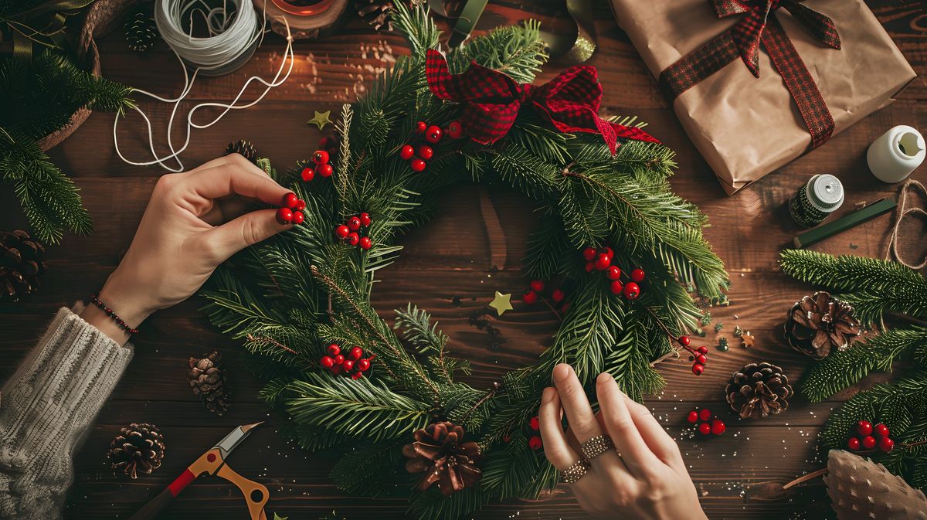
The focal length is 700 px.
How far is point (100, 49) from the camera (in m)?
0.665
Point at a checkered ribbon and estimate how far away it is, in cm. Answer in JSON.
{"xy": [511, 97], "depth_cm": 56.9}
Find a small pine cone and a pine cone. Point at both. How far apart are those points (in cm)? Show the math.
Small pine cone: at (758, 390), depth ≈ 63.4 cm
Pine cone: at (443, 458), depth ≈ 56.1 cm
Gap in the image plane ≈ 28.7 cm
Depth gap = 63.4 - 56.1 = 7.3 cm
Straight-line distance = √(gap in the image plane² + depth gap²) = √(28.7² + 7.3²) = 29.6 cm
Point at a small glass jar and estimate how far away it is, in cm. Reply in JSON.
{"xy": [816, 200], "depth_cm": 64.4}
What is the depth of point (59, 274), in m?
0.647
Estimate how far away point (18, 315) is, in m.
0.644
